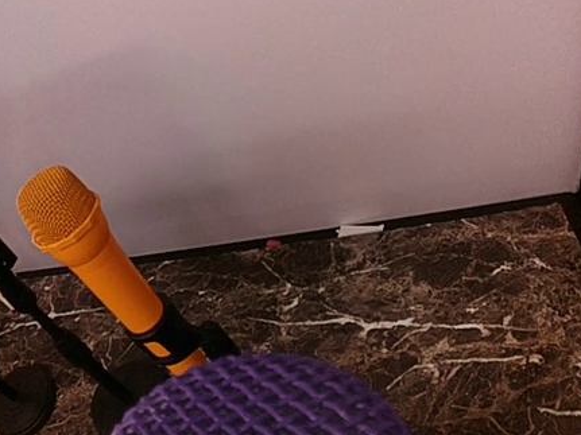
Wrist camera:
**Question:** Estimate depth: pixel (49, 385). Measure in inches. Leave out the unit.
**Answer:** 20.5

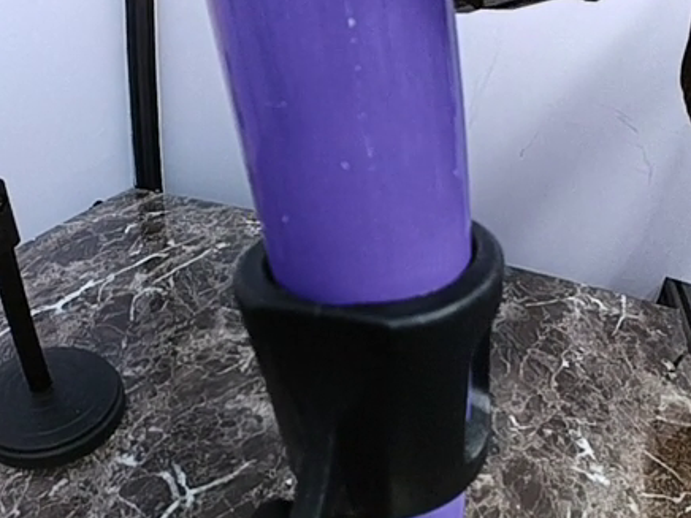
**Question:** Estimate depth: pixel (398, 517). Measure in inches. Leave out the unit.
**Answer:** 3.5

